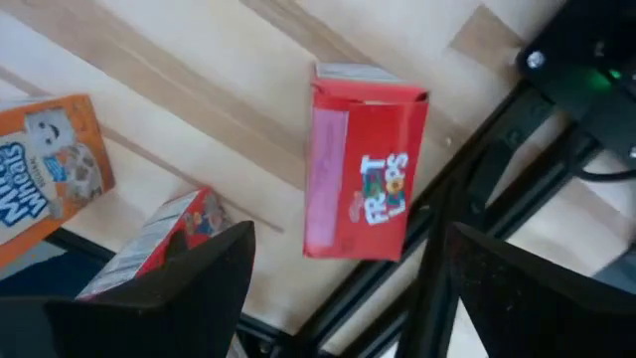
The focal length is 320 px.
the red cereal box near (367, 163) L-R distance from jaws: Right 0.007 metres
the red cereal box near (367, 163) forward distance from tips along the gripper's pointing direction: 0.018 metres
